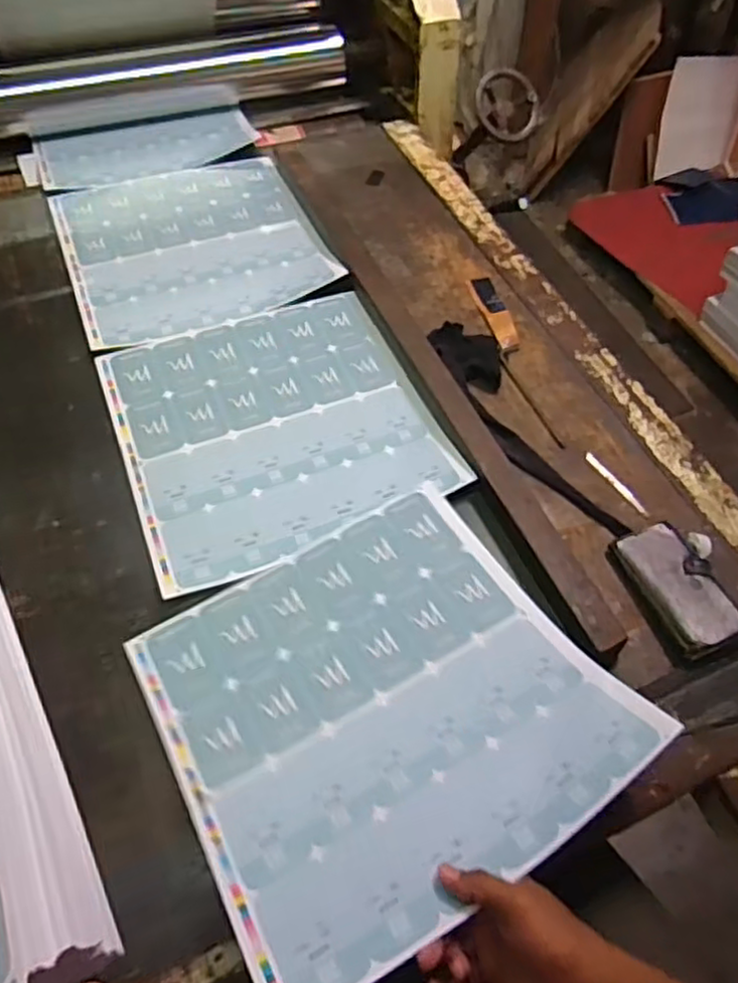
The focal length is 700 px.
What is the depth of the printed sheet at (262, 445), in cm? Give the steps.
Edge pixels: (149, 557), (469, 466)
Real size ≈ 40.7 cm
Size in pixels = √((469 − 149)² + (557 − 466)²) = 333 px
Depth = focal length × real size / size in pixels = 700 × 40.7 / 333 = 85.6 cm
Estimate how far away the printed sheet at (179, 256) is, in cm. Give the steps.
Edge pixels: (69, 278), (311, 223)
Real size ≈ 37.6 cm
Size in pixels = √((311 − 69)² + (278 − 223)²) = 248 px
Depth = focal length × real size / size in pixels = 700 × 37.6 / 248 = 106.1 cm
